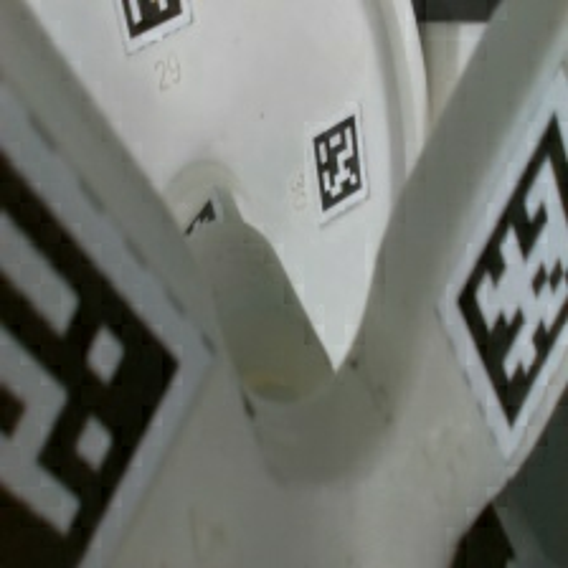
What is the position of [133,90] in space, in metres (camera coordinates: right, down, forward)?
(-0.055, -0.038, 0.142)

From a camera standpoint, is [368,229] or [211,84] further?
[368,229]

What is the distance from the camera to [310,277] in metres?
0.175

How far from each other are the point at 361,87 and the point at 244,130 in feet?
0.160

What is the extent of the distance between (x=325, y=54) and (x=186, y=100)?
0.055 metres

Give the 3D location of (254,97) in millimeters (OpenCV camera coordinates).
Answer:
(-13, -39, 153)

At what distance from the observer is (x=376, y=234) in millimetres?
178

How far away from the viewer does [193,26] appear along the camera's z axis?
0.143 metres

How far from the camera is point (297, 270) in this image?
173 mm

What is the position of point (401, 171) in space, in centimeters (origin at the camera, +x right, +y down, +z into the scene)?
(4.9, -2.6, 17.4)

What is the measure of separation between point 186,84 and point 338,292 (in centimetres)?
8.1

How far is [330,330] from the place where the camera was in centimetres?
18.4

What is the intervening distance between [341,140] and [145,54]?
7.7cm

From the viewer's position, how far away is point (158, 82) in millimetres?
143

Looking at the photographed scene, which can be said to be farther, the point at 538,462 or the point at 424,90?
the point at 538,462

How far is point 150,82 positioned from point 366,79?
0.274 feet

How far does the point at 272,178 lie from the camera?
0.530 ft

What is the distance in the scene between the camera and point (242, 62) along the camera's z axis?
0.150 m

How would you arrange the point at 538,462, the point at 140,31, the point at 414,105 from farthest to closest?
1. the point at 538,462
2. the point at 414,105
3. the point at 140,31

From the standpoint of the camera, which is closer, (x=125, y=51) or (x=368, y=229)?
(x=125, y=51)

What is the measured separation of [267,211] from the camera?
0.164m

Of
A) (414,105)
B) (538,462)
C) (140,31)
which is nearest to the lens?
(140,31)

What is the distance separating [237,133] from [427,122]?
80 mm
